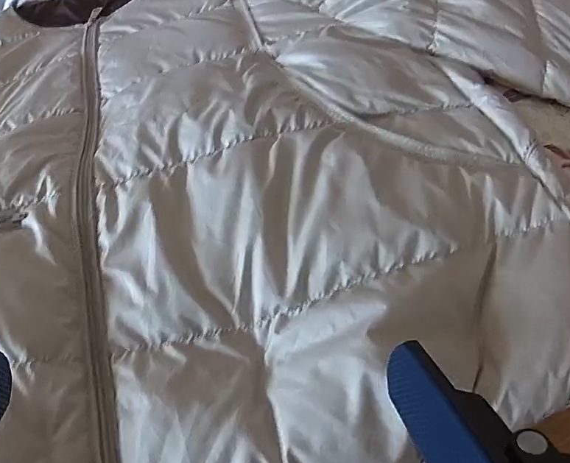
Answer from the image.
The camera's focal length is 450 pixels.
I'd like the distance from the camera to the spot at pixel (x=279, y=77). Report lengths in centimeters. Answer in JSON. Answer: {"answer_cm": 29.7}
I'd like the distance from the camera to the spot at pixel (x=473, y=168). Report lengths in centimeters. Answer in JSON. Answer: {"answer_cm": 24.3}
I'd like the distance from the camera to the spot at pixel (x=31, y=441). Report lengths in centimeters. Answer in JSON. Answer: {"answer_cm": 17.5}
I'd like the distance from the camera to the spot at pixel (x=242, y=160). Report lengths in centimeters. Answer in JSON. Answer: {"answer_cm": 25.1}
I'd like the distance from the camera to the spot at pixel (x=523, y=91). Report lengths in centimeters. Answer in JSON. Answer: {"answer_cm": 30.7}
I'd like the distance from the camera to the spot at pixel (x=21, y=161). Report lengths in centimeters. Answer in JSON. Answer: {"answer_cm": 26.5}
